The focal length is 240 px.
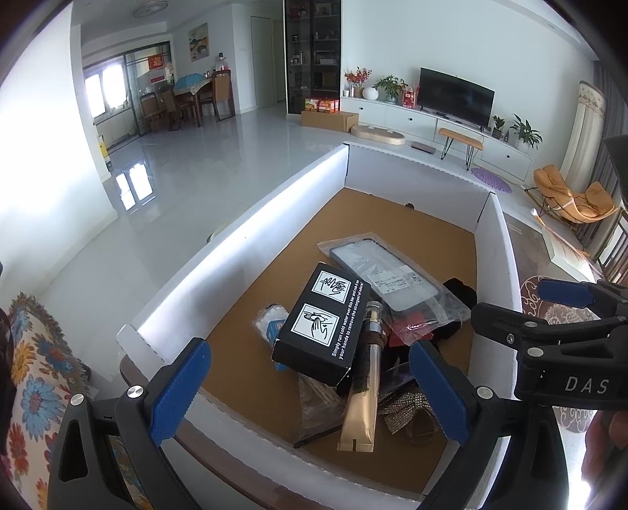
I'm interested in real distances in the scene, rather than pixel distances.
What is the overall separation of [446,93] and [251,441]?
10.305 ft

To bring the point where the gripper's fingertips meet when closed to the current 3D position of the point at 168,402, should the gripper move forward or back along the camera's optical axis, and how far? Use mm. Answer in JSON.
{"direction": "back", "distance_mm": 66}

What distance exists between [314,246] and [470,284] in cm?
25.1

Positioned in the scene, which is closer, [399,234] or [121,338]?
[121,338]

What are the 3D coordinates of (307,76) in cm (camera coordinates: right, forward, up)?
(-0.9, 248.8, 264.6)

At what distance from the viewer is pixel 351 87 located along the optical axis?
2.336 meters

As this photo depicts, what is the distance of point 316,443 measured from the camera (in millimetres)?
187

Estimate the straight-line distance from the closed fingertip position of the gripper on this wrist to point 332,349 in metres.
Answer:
0.044

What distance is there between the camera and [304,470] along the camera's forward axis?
100 millimetres

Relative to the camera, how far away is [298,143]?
2.280 meters

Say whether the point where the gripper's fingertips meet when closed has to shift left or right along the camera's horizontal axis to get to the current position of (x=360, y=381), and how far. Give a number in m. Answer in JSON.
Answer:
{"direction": "right", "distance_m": 0.042}

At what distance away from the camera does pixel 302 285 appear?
311 mm

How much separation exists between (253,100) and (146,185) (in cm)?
291.8

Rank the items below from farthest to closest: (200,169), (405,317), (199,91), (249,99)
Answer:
(249,99) → (199,91) → (200,169) → (405,317)

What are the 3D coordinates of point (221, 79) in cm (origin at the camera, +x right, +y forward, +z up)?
(-144.2, 291.0, 323.6)

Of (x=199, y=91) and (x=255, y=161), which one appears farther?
(x=199, y=91)

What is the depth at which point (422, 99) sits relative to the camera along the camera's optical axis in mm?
2034

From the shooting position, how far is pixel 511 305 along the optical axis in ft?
0.559

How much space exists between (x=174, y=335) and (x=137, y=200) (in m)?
2.205

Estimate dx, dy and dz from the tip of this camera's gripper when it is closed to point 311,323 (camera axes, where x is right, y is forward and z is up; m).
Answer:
(0.003, 0.047, -0.004)

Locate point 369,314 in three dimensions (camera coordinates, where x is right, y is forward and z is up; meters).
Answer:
(0.057, 0.219, -0.040)

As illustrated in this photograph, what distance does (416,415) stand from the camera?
0.547 feet

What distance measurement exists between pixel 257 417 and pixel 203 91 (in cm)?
454.0

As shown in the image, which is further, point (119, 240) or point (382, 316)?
point (119, 240)

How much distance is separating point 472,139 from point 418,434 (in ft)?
9.279

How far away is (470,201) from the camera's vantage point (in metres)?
0.355

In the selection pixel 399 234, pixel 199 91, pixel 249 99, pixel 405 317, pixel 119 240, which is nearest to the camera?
pixel 405 317
